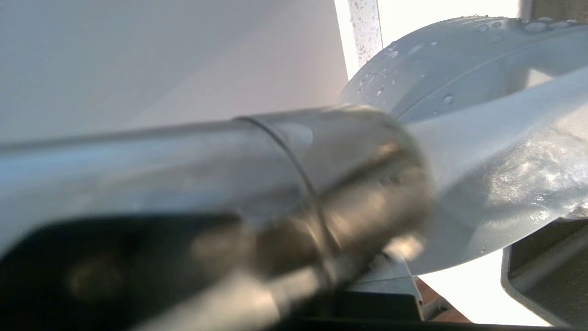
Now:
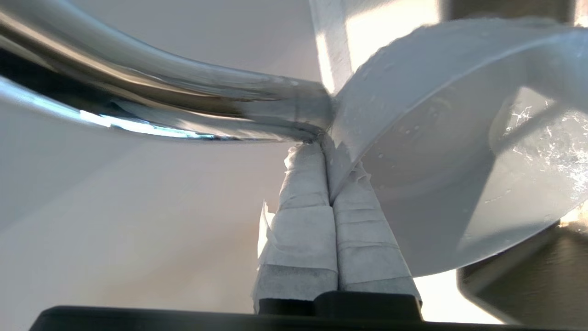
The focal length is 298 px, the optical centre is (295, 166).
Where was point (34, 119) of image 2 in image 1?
out of view
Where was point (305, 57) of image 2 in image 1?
out of view
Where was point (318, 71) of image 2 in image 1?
[333, 4]
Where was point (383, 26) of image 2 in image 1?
out of view
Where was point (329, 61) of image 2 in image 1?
out of view
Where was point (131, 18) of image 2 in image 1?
out of view
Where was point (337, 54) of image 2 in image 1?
out of view
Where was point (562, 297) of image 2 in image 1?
out of view
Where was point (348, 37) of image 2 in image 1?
out of view
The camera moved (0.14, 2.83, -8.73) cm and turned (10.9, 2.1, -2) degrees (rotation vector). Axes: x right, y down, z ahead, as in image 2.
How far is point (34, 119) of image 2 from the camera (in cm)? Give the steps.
Same point in image 1: out of view, so can't triangulate
Depth by eye ≈ 30.7 cm
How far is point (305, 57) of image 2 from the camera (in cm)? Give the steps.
Same point in image 1: out of view, so can't triangulate
Depth by eye ≈ 43.9 cm
